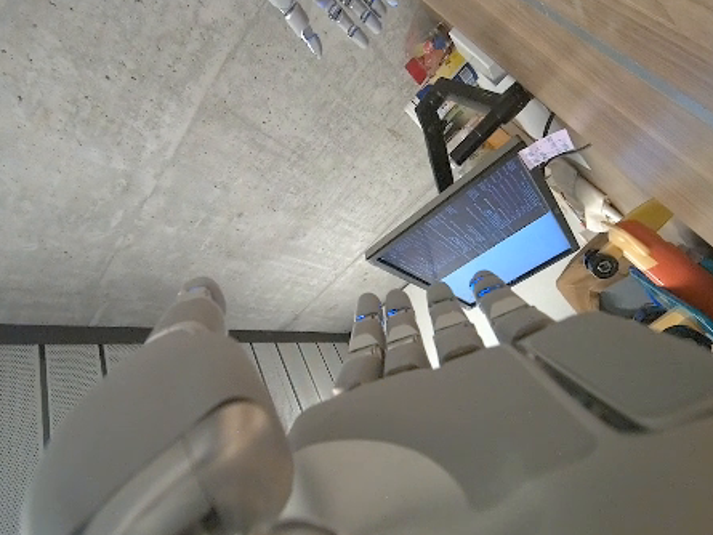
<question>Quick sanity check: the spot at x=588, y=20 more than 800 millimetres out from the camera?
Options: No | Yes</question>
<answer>No</answer>
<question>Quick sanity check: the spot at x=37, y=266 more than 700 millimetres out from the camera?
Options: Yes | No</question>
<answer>Yes</answer>
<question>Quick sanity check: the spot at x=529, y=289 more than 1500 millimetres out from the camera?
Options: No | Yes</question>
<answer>Yes</answer>
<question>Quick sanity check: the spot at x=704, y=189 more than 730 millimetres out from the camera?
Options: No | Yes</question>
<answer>No</answer>
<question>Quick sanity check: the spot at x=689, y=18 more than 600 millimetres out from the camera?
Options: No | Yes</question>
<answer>No</answer>
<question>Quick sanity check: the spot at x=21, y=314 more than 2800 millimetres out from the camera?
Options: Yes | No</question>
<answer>No</answer>
